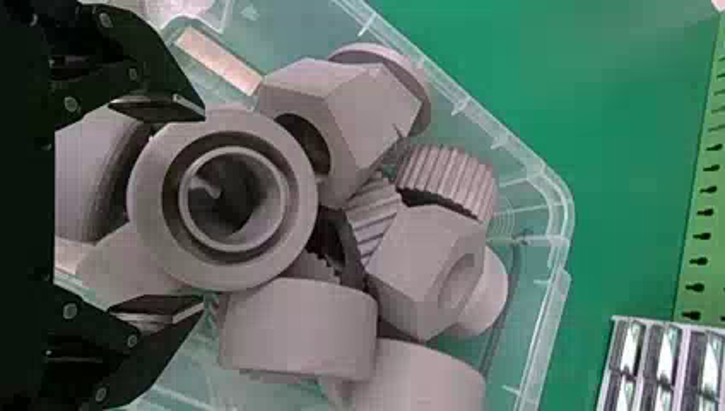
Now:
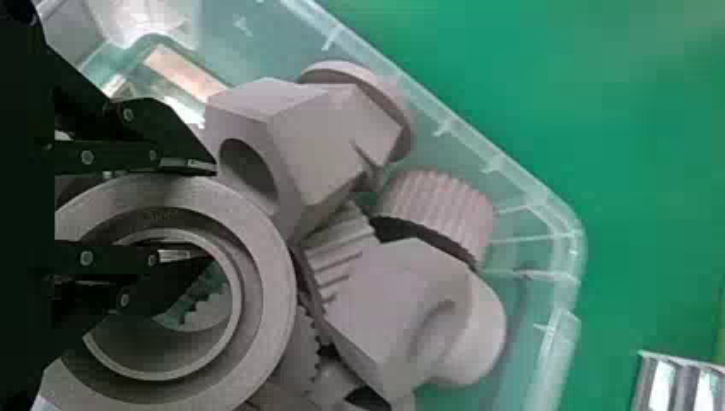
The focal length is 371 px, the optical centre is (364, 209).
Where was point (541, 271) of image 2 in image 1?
[537, 236]
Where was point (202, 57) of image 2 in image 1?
[227, 38]
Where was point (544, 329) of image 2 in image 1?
[541, 283]
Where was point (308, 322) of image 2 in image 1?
[345, 276]
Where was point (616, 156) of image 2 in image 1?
[593, 142]
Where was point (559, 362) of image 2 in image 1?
[555, 311]
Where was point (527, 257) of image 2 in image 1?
[525, 225]
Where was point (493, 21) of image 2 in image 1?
[486, 15]
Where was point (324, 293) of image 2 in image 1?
[363, 249]
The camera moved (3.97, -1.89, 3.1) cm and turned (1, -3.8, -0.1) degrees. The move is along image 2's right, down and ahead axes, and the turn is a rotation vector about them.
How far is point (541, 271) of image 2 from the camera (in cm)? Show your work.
Same point in image 1: (537, 236)
Lens distortion: small
Without the rotation = (537, 236) rotated by (-1, 3.8, 0.1) degrees = (568, 244)
Shift in x = 568 - 541 = 27 px
Pixels from centre = 568 - 364 = 204 px
Depth = (focal length * move right - pixels from centre * move ahead) / shift = (371 * 3.97 - 204 * 3.1) / 27 = (1472.87 - 632.4) / 27 = 840.47 / 27 = 31.1 cm
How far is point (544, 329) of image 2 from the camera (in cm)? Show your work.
Same point in image 1: (541, 283)
Lens distortion: small
Without the rotation = (541, 283) rotated by (-1, 3.8, 0.1) degrees = (573, 293)
Shift in y = 293 - 329 = -36 px
Pixels from centre = 293 - 209 = 84 px
Depth = (focal length * move down - pixels from centre * move ahead) / shift = (371 * (-1.89) - 84 * 3.1) / (-36) = (-701.19 - 260.4) / (-36) = -961.59 / (-36) = 26.7 cm
